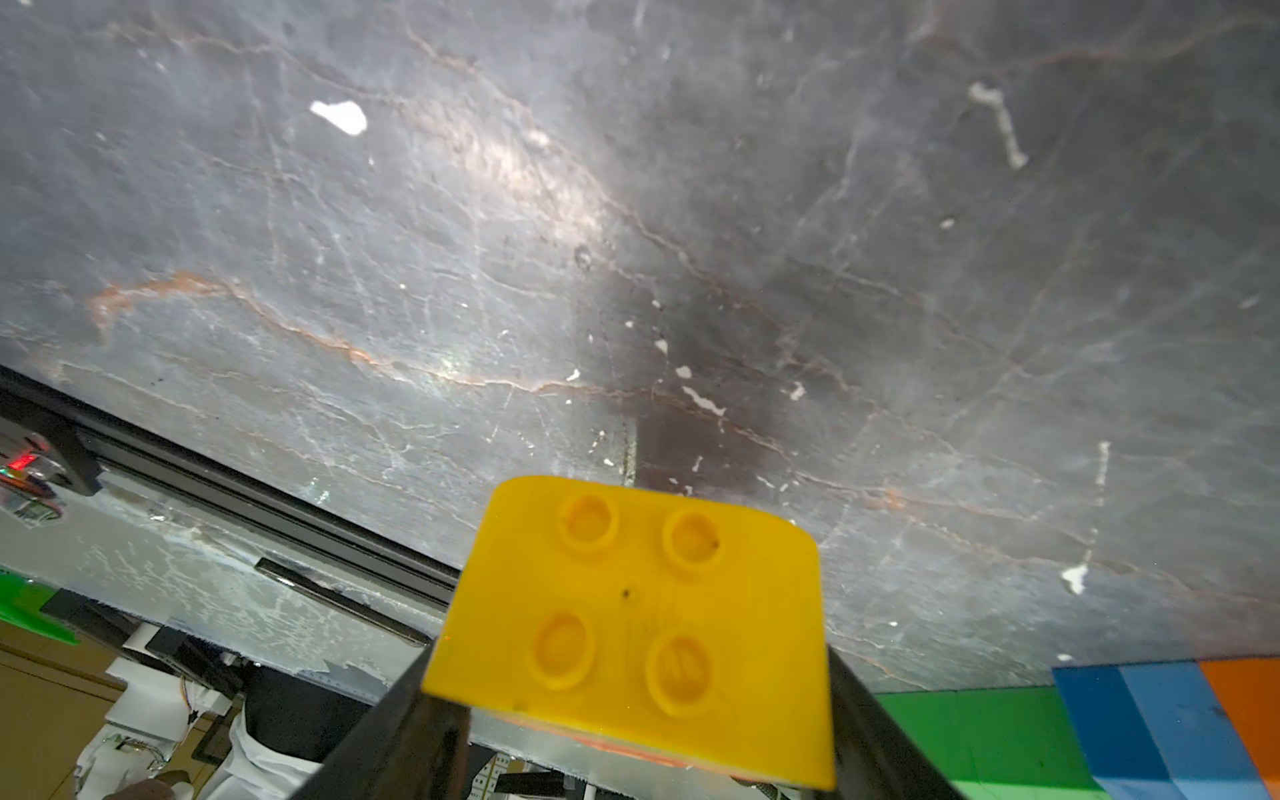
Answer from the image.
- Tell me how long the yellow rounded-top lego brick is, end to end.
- ~57 millimetres
